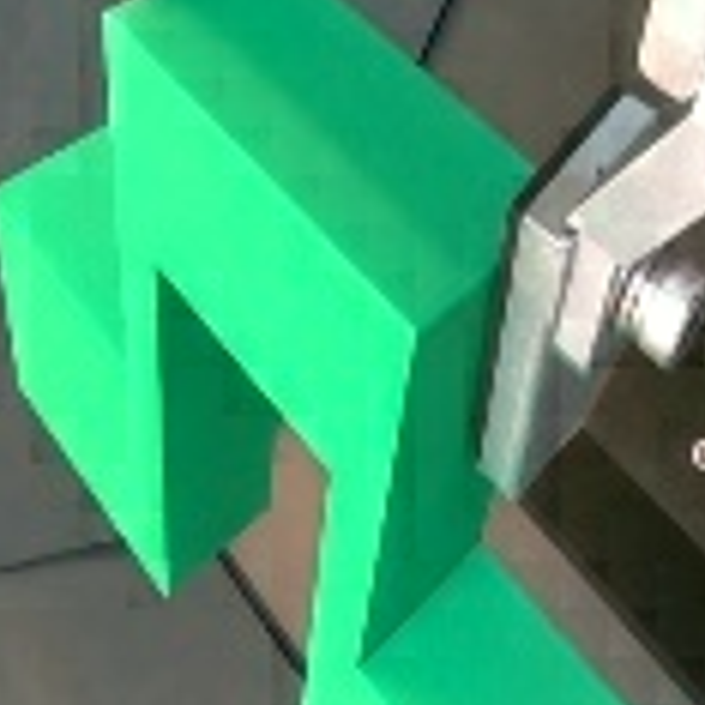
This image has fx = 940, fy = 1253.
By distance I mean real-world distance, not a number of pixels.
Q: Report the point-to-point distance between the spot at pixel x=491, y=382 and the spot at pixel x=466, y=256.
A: 12 mm
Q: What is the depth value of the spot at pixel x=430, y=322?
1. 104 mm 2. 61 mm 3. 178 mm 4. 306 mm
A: 1.
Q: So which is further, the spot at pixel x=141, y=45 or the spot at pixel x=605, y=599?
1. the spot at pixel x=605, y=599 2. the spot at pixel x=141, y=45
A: 1.
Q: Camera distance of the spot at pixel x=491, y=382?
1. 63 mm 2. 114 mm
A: 2.
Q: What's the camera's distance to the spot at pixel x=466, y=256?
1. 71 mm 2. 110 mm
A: 2.
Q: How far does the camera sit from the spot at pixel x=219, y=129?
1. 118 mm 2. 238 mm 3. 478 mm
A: 1.
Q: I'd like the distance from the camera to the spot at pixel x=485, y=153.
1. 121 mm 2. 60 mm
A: 1.
